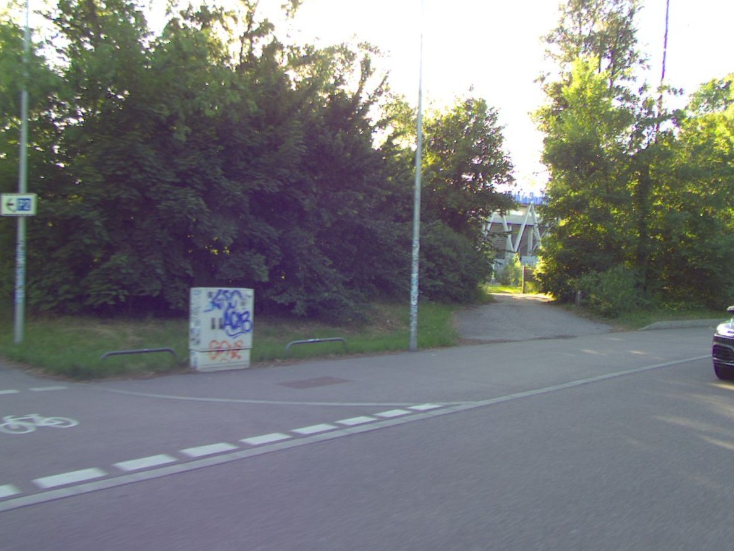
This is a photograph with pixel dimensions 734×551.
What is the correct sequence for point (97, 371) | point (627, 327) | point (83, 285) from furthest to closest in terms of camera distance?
point (627, 327) > point (83, 285) > point (97, 371)

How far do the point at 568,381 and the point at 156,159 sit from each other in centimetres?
1012

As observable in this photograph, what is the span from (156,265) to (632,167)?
24638mm

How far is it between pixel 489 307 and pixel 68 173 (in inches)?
758

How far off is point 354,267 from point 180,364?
13.6 m

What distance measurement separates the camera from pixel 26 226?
13764mm

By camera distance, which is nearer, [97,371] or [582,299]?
[97,371]

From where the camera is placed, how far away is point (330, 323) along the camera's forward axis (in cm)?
1876

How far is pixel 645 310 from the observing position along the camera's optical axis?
94.9 feet

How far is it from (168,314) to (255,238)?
3.26 meters

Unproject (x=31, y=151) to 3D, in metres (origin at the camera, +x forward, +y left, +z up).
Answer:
(12.88, 7.53, 2.69)

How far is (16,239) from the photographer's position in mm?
15247

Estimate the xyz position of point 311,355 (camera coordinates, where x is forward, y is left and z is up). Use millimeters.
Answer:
(12892, 1197, -1632)

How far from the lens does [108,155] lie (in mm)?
13531

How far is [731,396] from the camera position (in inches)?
372

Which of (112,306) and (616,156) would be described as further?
(616,156)

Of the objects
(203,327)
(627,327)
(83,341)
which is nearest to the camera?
(203,327)

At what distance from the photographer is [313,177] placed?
1875 centimetres

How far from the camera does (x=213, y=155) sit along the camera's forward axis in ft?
51.7

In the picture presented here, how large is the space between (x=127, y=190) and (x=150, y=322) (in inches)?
124

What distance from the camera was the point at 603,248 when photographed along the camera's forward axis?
31842mm

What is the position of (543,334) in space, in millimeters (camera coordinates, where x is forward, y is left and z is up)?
(20954, -5594, -1825)

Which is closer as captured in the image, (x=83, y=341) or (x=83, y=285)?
(x=83, y=341)
